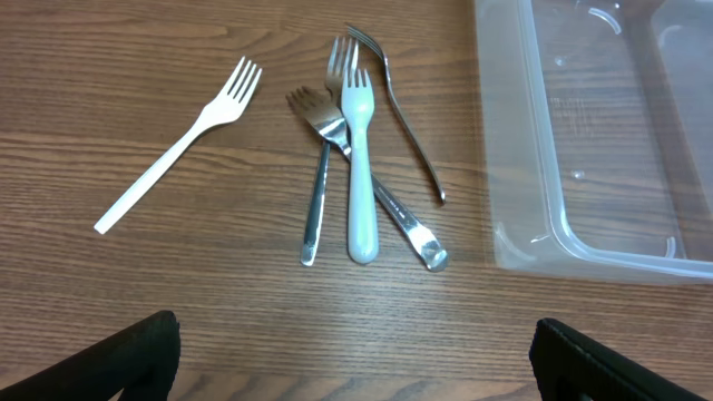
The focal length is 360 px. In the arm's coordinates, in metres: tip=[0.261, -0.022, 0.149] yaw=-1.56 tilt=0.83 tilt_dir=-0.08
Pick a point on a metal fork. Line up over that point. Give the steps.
Metal fork: at (354, 32)
Spot straight below the gripper: (331, 335)
Gap right in the picture ≈ 0.013 m
Gap up in the picture ≈ 0.262 m
Picture right, in the arm's axes = (cos(yaw), sin(yaw)) = (cos(-1.56), sin(-1.56)) = (0.011, -1.000)
Picture up, in the arm's axes = (-sin(yaw), cos(yaw)) = (1.000, 0.011)
Move = gap right × picture right + gap up × picture up = 0.013 × (0.011, -1.000) + 0.262 × (1.000, 0.011) = (0.262, -0.010) m
New position = tip + move = (0.261, -0.022) + (0.262, -0.010) = (0.523, -0.032) m
Distance to move = √(0.262² + (-0.010)²) = 0.262 m
Lined up to begin with (within 0.02 m)? 0.262 ≥ 0.02, so no
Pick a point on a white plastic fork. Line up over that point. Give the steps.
White plastic fork: at (358, 93)
Spot straight below the gripper: (331, 335)
Gap right in the picture ≈ 0.014 m
Gap up in the picture ≈ 0.179 m
Picture right, in the arm's axes = (cos(yaw), sin(yaw)) = (cos(-1.56), sin(-1.56)) = (0.011, -1.000)
Picture up, in the arm's axes = (-sin(yaw), cos(yaw)) = (1.000, 0.011)
Move = gap right × picture right + gap up × picture up = 0.014 × (0.011, -1.000) + 0.179 × (1.000, 0.011) = (0.179, -0.012) m
New position = tip + move = (0.261, -0.022) + (0.179, -0.012) = (0.440, -0.034) m
Distance to move = √(0.179² + (-0.012)²) = 0.179 m
Lined up to begin with (within 0.02 m)? 0.179 ≥ 0.02, so no
